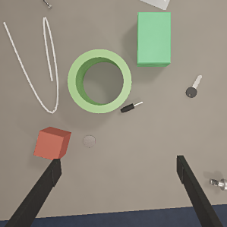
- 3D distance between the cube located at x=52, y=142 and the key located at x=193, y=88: 0.258 m
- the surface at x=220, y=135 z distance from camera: 0.332 m
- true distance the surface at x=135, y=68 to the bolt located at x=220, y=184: 0.250 m
